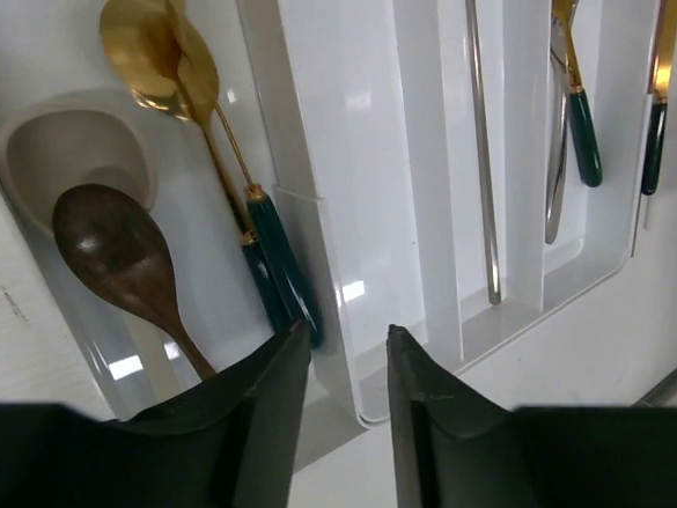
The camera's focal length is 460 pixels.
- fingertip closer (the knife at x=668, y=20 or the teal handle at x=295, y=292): the teal handle
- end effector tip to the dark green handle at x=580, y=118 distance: 26.7 cm
